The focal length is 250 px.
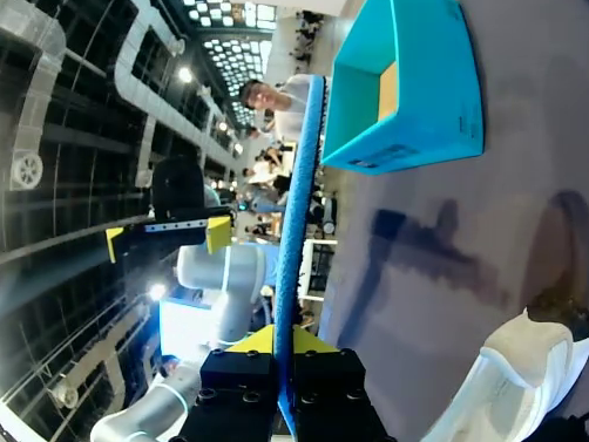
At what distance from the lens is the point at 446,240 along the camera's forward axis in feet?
0.998

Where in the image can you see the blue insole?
(299, 206)

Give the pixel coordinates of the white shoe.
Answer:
(502,398)

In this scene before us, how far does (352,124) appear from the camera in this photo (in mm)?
572

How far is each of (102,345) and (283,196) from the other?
520.6cm

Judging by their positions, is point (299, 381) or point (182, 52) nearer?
point (299, 381)

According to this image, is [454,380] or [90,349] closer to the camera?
[454,380]

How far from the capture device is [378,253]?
521 millimetres

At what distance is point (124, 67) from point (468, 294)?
607.5cm

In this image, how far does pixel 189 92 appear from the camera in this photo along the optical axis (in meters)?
6.220

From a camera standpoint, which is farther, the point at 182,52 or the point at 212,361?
the point at 182,52

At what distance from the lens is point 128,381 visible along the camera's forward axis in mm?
4365

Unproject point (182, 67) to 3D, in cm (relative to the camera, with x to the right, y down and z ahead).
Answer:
(-310.0, -443.6, 551.0)

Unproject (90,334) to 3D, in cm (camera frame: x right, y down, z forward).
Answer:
(-435.4, 237.5, 351.7)

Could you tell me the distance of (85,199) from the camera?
3622mm

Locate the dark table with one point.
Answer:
[561, 182]

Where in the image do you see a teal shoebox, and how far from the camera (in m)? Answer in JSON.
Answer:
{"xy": [414, 77], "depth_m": 0.217}

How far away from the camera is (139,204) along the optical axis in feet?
17.310

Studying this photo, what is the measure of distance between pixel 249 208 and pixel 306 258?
6.454 feet

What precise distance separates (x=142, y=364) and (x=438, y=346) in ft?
24.432

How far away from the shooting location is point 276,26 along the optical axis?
207.63 inches
